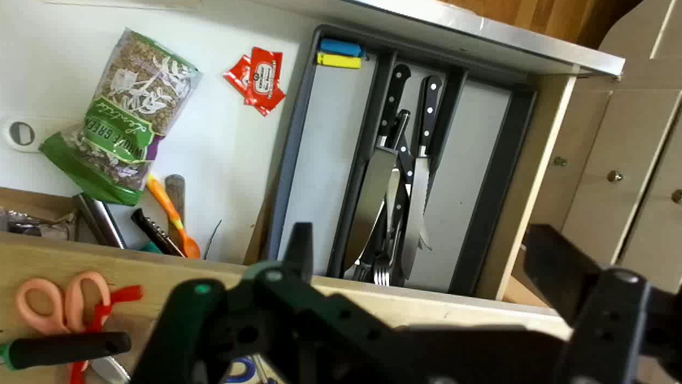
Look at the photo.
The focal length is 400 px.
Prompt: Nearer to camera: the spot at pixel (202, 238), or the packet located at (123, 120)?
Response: packet located at (123, 120)

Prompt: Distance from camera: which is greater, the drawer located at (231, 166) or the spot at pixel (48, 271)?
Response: drawer located at (231, 166)

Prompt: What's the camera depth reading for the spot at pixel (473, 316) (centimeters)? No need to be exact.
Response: 50

